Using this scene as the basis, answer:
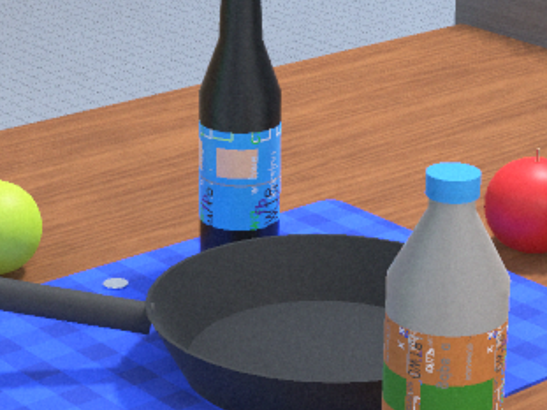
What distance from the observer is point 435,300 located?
0.992 metres

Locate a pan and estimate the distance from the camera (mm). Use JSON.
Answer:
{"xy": [233, 321], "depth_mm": 1290}

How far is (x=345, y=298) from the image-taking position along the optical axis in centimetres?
132.3

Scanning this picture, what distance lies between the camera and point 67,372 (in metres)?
1.222

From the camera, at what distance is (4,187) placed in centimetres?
136.1
